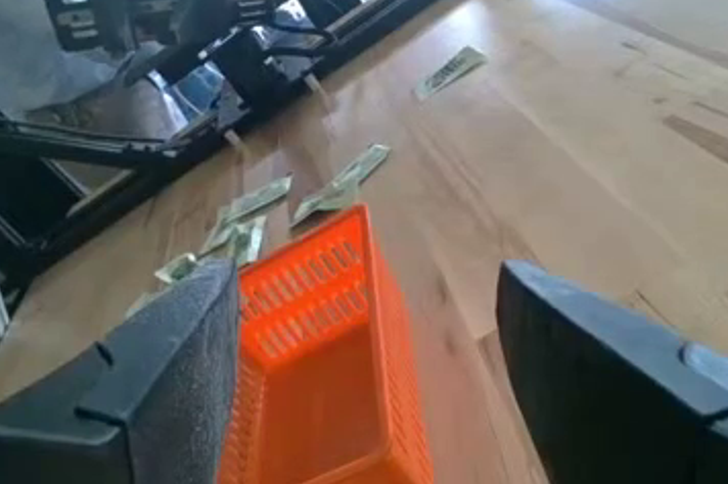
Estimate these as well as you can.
- what's the forward distance to the orange bin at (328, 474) from the fingertips along the tool axis
In cm, please.
= 6.9
- The orange bin, left or right of the fingertips, and how much (cm)? Use signs: + is right.
= -0.5
- Up-down offset from the TCP line to the orange bin, per the wrist camera (cm)? Count up as positive.
= -11.0
